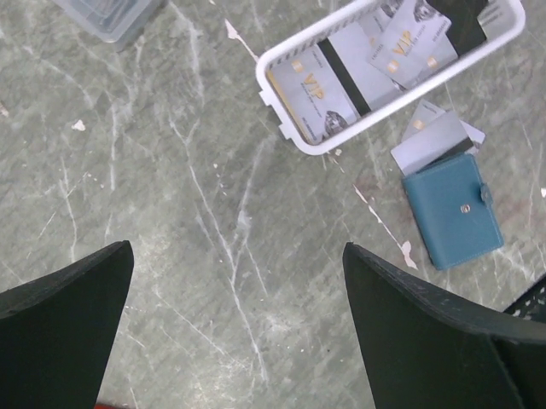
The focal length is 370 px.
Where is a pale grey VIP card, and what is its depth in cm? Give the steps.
Pixel: (426, 145)
Edges: (421, 131), (438, 157)
Apparent size = sqrt((438 - 421)^2 + (157 - 131)^2) = 31 px
Real size ≈ 3.4 cm
Depth = focal length * real size / apparent size = 370 * 3.4 / 31 = 40.6 cm
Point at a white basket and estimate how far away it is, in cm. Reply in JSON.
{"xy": [507, 29], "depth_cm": 37.0}
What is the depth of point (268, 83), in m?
0.33
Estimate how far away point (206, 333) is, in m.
0.37
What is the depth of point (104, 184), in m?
0.36
